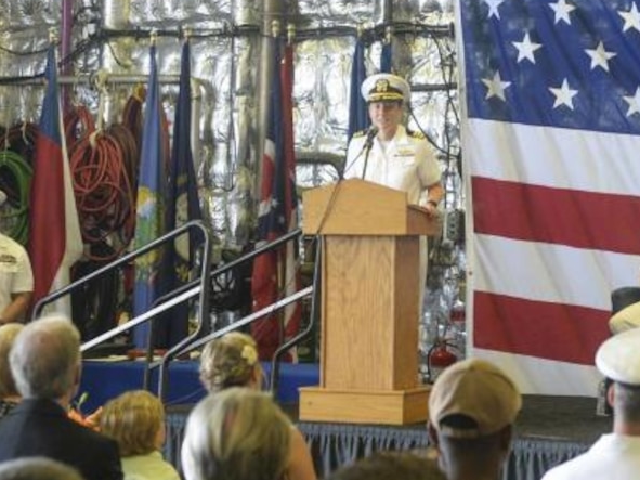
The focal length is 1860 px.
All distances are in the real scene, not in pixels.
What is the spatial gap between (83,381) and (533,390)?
2168 millimetres

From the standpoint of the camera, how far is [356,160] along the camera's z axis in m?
8.15

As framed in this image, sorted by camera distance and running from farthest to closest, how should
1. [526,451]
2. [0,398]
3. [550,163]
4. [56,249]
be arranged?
[56,249] → [550,163] → [526,451] → [0,398]

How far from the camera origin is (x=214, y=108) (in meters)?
11.4

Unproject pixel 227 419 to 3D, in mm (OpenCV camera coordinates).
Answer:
(-136, 268, 2802)

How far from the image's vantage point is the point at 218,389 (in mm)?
4564

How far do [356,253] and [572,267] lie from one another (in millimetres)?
2269

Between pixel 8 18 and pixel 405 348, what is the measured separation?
613cm

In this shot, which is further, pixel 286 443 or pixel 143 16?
pixel 143 16

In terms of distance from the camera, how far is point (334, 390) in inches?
266

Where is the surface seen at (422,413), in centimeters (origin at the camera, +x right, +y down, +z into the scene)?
(37, 63, 678)

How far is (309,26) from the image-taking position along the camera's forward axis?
11.0m

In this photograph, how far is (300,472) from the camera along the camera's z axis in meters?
3.86

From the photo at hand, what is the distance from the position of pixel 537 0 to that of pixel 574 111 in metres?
0.56

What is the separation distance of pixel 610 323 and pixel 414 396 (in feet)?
4.68

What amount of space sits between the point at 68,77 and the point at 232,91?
1110 mm

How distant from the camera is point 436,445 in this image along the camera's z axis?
3.37 meters

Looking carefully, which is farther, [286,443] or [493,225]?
[493,225]

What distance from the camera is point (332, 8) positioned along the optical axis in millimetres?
10904

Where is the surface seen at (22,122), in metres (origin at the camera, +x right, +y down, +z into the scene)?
(-1.85, -0.73, 11.74)

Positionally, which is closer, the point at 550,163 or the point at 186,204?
the point at 550,163

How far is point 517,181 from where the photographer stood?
8.83 metres

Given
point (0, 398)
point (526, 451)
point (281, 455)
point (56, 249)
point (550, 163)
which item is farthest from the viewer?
point (56, 249)
